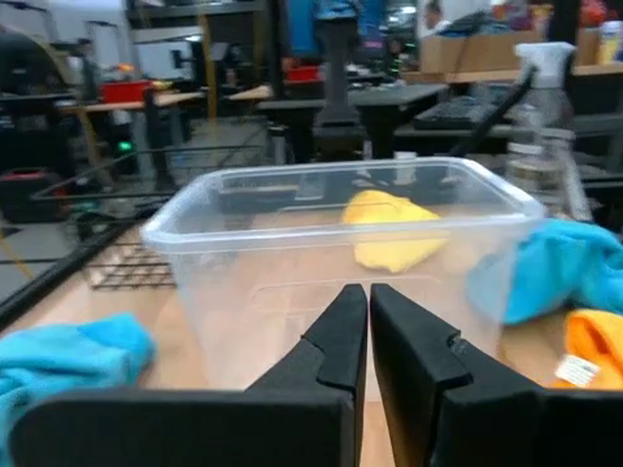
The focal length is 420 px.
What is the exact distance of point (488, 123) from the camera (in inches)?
27.12

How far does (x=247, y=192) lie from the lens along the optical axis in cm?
41.5

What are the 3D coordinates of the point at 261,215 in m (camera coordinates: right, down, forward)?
(-0.049, -0.017, 0.422)

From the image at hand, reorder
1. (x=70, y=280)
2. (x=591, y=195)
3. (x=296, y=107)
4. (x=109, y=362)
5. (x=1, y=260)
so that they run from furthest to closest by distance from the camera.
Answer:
(x=1, y=260), (x=296, y=107), (x=591, y=195), (x=70, y=280), (x=109, y=362)

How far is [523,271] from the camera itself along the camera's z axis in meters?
0.41

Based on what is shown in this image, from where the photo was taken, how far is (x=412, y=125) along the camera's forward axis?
3.788ft

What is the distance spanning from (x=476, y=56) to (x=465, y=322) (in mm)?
2326

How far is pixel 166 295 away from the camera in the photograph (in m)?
0.51

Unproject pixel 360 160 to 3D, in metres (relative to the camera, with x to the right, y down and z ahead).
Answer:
(0.086, -0.128, 0.734)

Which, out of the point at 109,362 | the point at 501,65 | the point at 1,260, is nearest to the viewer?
the point at 109,362

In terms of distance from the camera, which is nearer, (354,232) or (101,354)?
(354,232)

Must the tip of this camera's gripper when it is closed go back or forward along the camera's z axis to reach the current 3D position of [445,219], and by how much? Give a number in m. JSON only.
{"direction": "forward", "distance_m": 0.138}

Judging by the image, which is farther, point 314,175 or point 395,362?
point 314,175

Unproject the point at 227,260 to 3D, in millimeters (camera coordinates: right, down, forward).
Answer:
(-50, 16, 257)

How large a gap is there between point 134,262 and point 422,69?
228.8cm

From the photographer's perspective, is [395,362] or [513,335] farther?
[513,335]

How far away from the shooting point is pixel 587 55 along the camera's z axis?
229.2 centimetres

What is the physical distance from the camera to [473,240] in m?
0.25

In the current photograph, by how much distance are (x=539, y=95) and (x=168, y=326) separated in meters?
0.58

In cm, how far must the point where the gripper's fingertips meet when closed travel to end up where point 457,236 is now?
15.6

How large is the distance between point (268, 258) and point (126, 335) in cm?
20.1

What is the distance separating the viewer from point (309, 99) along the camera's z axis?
4.212 ft

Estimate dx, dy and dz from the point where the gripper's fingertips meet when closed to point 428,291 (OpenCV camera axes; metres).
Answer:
(0.059, 0.016, 0.151)

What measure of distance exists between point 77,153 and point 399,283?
478.7cm

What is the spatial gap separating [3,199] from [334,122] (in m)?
3.93

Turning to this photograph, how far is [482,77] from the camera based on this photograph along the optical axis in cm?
220.9

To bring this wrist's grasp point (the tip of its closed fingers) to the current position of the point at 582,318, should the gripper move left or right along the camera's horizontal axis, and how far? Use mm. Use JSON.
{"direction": "right", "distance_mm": 192}
